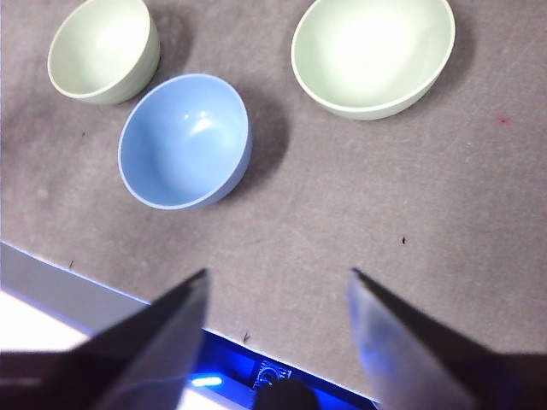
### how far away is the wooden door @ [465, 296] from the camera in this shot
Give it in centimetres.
Can't see any wooden door

